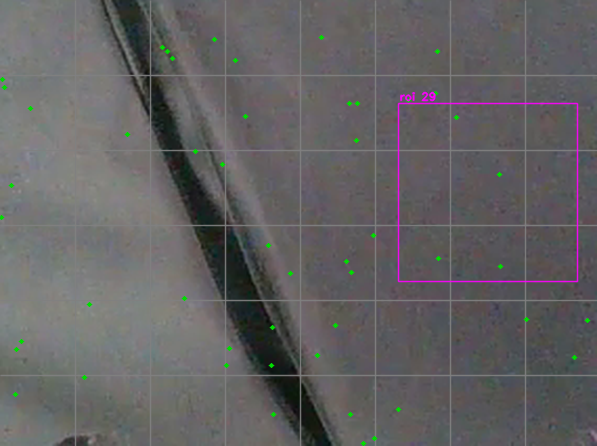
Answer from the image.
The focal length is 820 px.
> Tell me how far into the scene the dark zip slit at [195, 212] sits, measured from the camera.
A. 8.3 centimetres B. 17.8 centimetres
B
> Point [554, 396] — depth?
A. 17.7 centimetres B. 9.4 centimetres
A
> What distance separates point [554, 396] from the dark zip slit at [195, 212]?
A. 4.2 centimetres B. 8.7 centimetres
B
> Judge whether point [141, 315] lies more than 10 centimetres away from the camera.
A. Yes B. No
A
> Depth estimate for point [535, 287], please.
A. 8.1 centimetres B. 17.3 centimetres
B
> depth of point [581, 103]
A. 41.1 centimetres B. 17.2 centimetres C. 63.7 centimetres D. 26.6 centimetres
B
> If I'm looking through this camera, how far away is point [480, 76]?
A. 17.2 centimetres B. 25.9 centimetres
A
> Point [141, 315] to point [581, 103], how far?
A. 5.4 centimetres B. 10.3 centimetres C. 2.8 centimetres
B
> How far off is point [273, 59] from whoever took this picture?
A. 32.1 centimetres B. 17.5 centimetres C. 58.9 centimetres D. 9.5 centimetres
B
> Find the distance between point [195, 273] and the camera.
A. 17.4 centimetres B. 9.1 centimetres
A
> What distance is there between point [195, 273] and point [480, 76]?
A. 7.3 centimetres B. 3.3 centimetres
A
